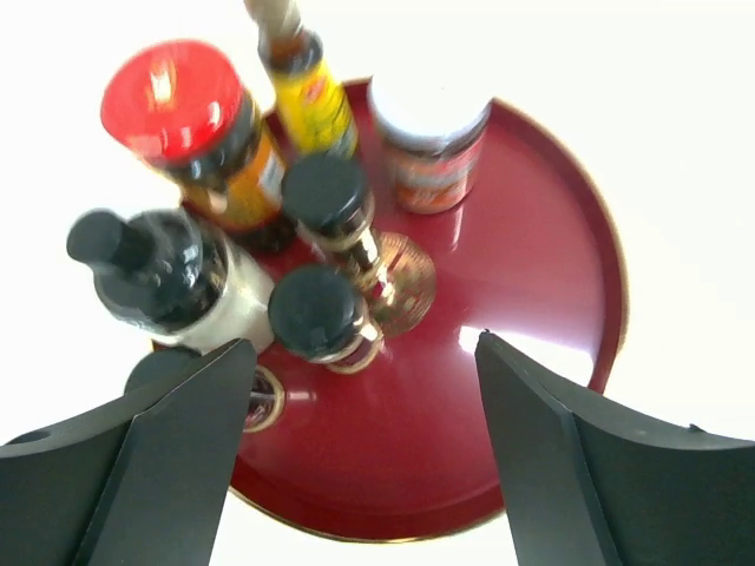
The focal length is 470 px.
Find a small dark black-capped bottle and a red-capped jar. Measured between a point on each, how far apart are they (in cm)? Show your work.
Small dark black-capped bottle: pixel (321, 321), depth ≈ 19.9 cm
Red-capped jar: pixel (179, 106), depth ≈ 20.0 cm
Gap across the image ≈ 11.2 cm
Depth gap = 20.0 - 19.9 = 0.1 cm
Total distance = √(gap across the image² + depth gap²) = √(11.2² + 0.1²) = 11.2 cm
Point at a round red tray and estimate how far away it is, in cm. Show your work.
Pixel: (375, 454)
Opposite edges: (378, 540), (516, 112)
Apparent size = √((516 - 378)² + (540 - 112)²) = 450 px
Real size ≈ 28.1 cm
Distance = focal length · real size / apparent size = 470 · 28.1 / 450 = 29.3 cm
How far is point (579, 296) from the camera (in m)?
0.295
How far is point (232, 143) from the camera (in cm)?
21.3
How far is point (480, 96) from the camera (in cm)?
23.3
